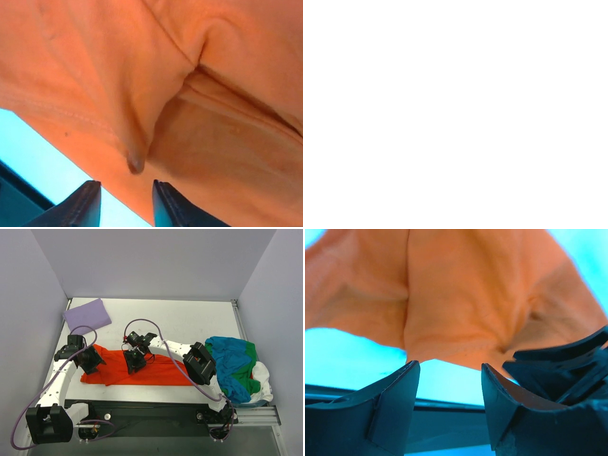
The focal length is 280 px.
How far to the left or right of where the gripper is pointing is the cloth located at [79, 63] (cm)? 2.1 cm left
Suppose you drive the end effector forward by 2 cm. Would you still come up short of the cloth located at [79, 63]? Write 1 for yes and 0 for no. 1
